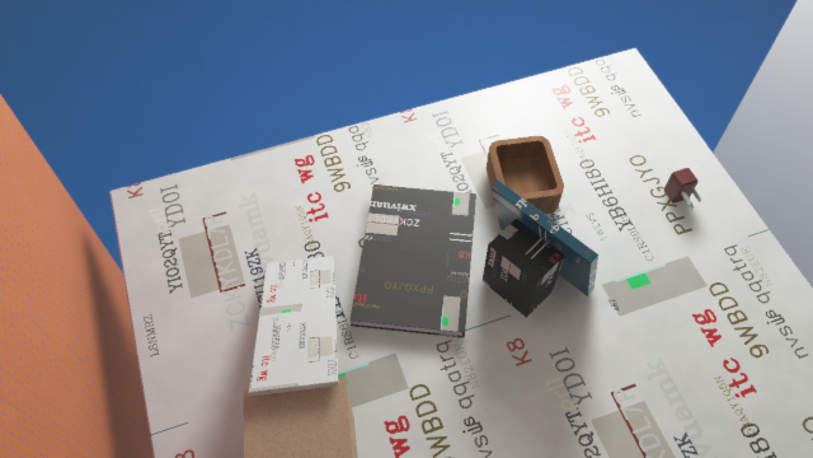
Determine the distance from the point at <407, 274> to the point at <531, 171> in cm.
About 20.6 centimeters.
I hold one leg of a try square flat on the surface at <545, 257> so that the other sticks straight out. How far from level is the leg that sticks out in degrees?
About 90°.
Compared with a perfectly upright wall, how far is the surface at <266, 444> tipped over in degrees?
About 90°.
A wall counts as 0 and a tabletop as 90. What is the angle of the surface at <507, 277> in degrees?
About 0°.
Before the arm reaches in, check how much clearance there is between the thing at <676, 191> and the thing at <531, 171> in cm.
About 12.5 centimeters.
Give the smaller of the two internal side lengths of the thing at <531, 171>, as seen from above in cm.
About 5.7 centimeters.
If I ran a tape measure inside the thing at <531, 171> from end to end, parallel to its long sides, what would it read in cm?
About 7.1 centimeters.
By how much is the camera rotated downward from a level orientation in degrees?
About 57°.
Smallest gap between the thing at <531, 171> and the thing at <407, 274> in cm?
About 2.2 centimeters.
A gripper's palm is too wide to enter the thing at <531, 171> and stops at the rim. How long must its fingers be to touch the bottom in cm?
About 2.9 centimeters.
